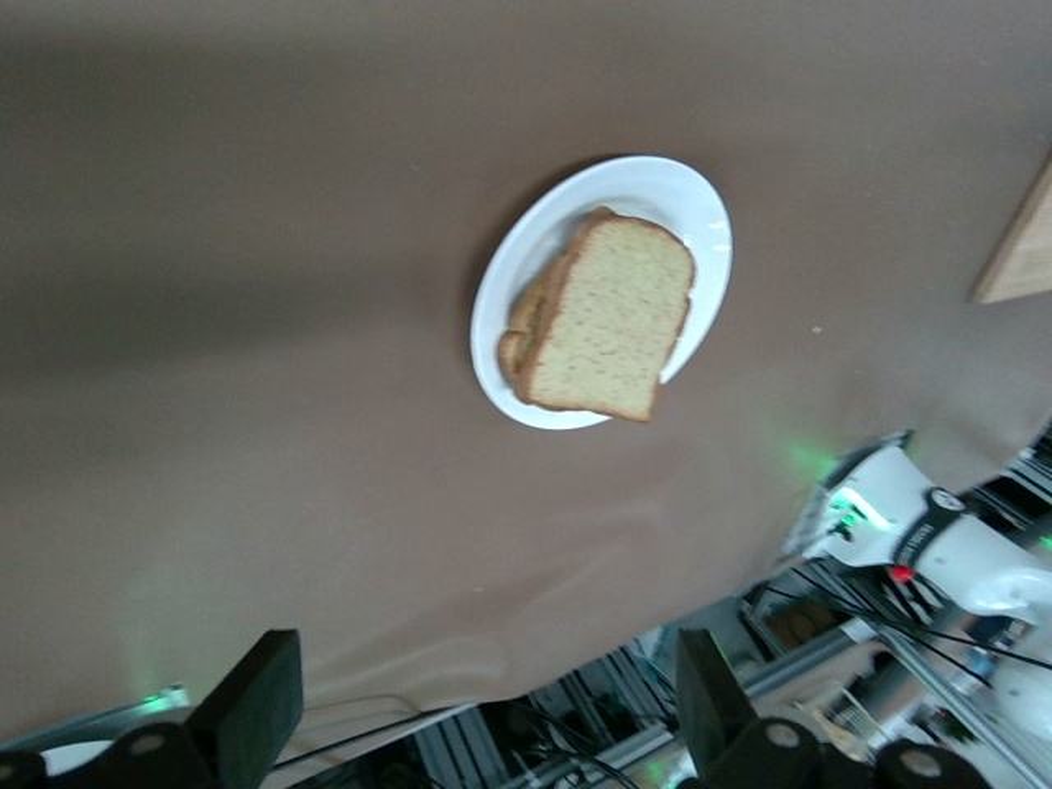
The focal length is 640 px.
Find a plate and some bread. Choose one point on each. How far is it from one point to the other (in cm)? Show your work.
Plate: at (659, 189), depth ≈ 44.3 cm
Bread: at (594, 346), depth ≈ 44.8 cm
Gap across the image ≈ 11.8 cm
Depth gap = 44.8 - 44.3 = 0.5 cm
Straight-line distance = √(gap across the image² + depth gap²) = √(11.8² + 0.5²) = 11.8 cm
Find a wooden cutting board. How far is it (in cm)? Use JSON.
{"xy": [1016, 272], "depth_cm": 81.9}
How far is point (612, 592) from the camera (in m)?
0.80
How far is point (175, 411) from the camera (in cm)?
38.9
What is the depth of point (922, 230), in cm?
67.8
